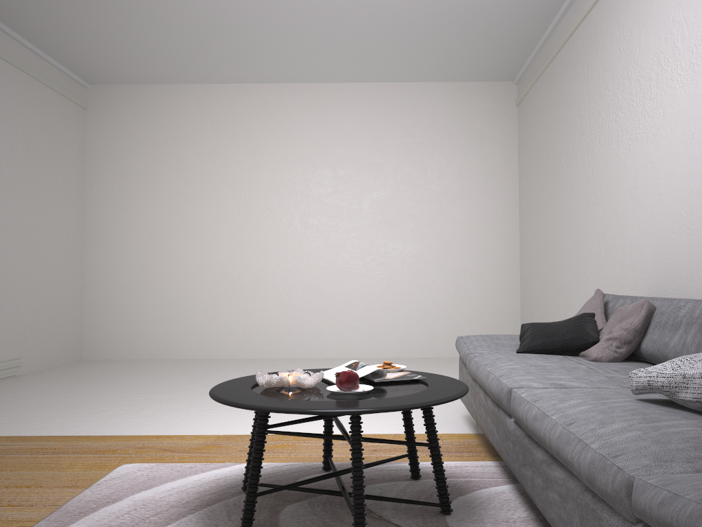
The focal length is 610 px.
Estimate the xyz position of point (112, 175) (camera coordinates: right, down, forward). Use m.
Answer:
(-3.08, -1.04, 7.10)

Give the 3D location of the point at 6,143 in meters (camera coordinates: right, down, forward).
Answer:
(-3.41, -1.11, 5.61)

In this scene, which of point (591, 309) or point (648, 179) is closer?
point (591, 309)

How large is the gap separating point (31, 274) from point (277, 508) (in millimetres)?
4945

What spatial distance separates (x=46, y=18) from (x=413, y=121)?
3.81 m

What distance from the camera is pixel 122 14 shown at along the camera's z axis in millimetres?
5312

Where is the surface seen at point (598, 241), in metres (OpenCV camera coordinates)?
(1.66, -0.17, 4.53)

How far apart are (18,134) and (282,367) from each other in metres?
3.39

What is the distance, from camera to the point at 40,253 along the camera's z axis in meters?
6.17

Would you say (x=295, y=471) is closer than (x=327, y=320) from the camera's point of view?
Yes

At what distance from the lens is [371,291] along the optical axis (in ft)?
23.1

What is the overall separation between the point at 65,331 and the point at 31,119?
2.26 meters

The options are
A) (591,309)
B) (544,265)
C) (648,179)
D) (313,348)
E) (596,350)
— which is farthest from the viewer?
(313,348)

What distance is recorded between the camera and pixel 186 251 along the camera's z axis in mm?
7066

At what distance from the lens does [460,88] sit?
7.12 meters

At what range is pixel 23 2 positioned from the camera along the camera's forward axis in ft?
16.7

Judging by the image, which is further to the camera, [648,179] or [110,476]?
[648,179]

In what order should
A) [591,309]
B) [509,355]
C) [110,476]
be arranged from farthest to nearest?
[591,309] > [509,355] > [110,476]

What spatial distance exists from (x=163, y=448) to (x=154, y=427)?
1.88 ft

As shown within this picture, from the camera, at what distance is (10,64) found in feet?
18.6

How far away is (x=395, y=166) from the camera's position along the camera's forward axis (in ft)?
23.3

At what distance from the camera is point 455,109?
23.3ft

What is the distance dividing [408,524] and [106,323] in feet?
19.6
